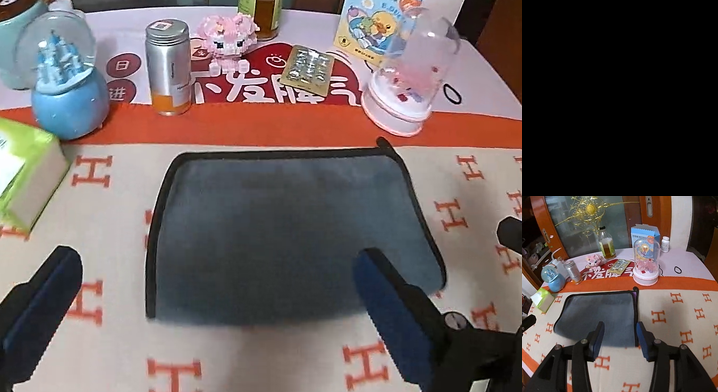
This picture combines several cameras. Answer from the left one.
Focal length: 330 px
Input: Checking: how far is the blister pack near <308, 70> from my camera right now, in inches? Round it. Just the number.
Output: 19
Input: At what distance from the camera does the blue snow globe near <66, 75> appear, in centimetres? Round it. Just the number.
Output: 33
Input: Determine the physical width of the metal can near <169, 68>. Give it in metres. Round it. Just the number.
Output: 0.05
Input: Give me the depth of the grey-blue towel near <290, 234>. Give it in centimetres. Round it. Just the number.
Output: 30
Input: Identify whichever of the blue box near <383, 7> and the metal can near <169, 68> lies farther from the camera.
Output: blue box
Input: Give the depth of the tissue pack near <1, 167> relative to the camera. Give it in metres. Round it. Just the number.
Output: 0.27
